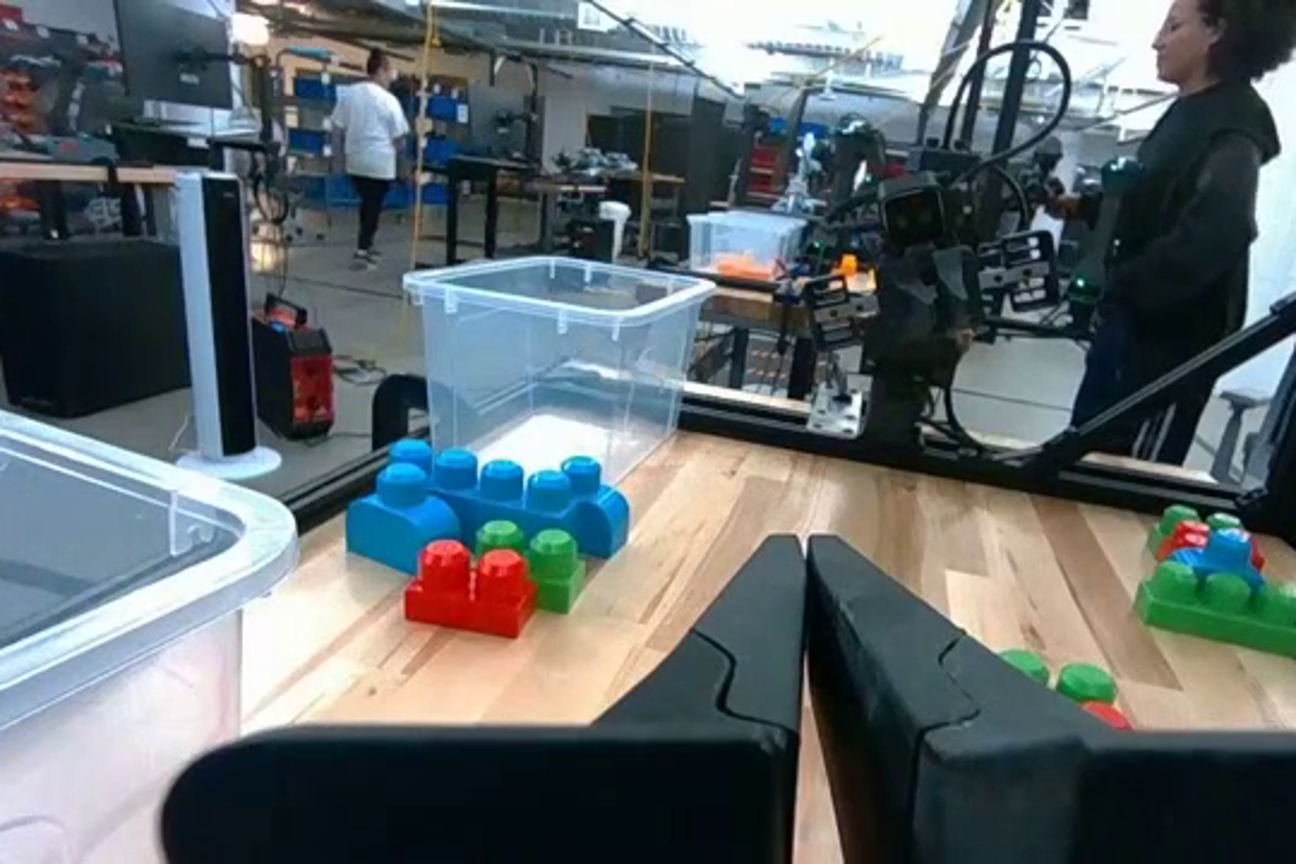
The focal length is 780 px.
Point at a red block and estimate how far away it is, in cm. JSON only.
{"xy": [457, 598], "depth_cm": 41.1}
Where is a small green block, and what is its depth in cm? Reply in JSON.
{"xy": [1086, 682], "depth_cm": 37.5}
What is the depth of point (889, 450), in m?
0.759
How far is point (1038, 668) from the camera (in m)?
0.398
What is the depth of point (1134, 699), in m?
0.431
